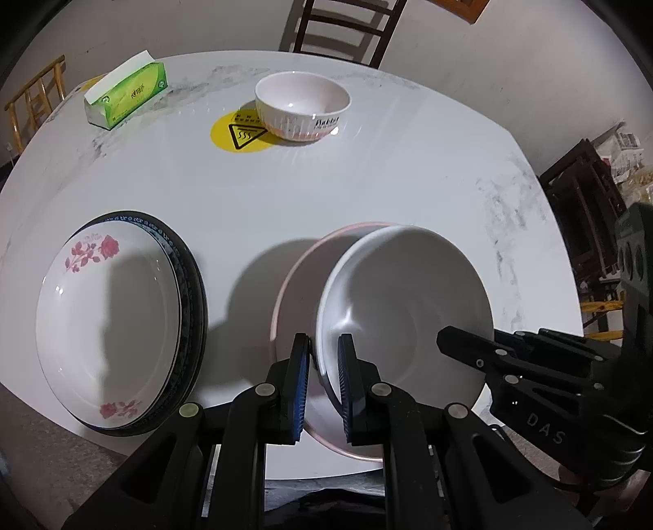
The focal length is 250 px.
Does this frame include the dark blue-patterned plate? Reply YES or NO. YES.
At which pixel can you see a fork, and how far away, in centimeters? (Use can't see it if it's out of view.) can't see it
Give a pixel on a plain white bowl, and its distance along the optical axis in centimeters. (Use can't see it if it's out of view.) (x=408, y=302), 16.3 cm
Determine whether the yellow round sticker near (x=237, y=137) is positioned at a distance of less than 40 cm from the camera. Reply YES or NO. (Use can't see it if it's out of view.) YES.
